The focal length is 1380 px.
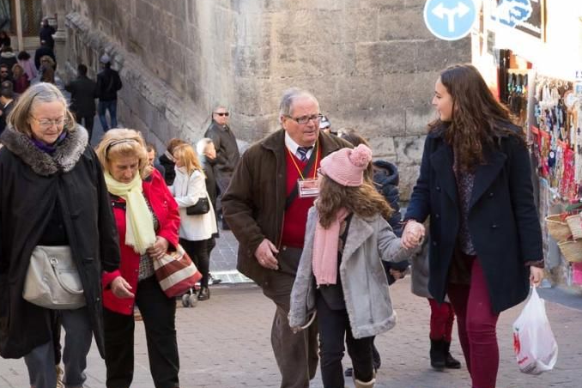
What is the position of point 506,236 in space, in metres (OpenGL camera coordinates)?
(0.92, -0.18, -5.93)

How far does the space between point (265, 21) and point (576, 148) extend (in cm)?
620

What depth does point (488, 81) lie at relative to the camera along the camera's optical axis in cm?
1418

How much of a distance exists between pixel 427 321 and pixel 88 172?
4.30m

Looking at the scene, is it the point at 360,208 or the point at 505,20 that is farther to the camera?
the point at 505,20

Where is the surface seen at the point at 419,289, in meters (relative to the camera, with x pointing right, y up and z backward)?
(0.59, -0.44, -6.40)

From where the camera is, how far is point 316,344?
683 cm

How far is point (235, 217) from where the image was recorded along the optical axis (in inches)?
252

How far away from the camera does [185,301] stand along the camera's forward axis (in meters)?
11.9

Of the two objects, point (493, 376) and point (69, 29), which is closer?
point (493, 376)

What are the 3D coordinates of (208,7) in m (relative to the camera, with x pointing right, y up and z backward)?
(-1.06, 2.39, -17.71)

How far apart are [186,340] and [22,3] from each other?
37.4 m

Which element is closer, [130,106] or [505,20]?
[505,20]

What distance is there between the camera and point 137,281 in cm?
667

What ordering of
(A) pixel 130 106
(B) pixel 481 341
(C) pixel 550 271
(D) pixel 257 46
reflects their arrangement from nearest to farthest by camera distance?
(B) pixel 481 341
(C) pixel 550 271
(D) pixel 257 46
(A) pixel 130 106

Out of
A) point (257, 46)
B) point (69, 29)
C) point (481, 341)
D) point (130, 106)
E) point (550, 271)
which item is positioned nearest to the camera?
point (481, 341)

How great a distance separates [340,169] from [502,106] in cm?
77

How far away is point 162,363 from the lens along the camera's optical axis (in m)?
6.66

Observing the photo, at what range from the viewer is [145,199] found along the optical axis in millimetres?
6733

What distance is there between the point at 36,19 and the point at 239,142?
30.6 metres

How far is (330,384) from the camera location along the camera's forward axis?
6.23 meters

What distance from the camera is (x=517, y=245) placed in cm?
596

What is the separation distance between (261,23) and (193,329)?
20.6 feet
